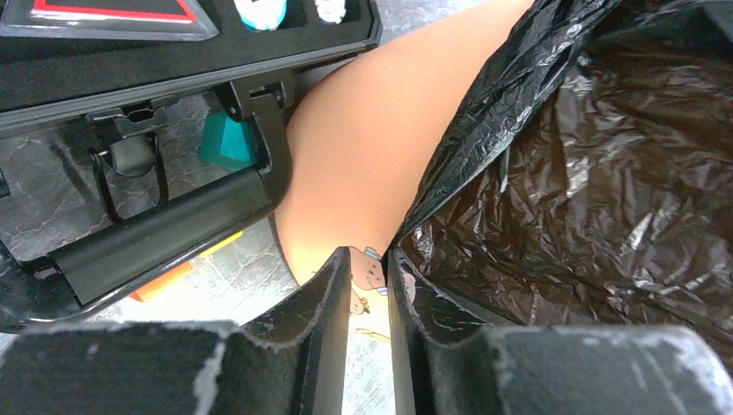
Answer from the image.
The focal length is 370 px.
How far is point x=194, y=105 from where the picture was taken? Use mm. Along the camera's viewing axis, point x=194, y=105 is 202mm out.
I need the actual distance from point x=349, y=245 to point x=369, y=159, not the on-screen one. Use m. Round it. The vector from point x=349, y=245 to point x=369, y=159 has a length of 0.04m.
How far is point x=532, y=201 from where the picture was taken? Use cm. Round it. Relative to the camera, point x=532, y=201 sits at a depth of 11cm.
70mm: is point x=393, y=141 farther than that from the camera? Yes
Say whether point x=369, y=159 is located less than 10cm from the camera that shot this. No
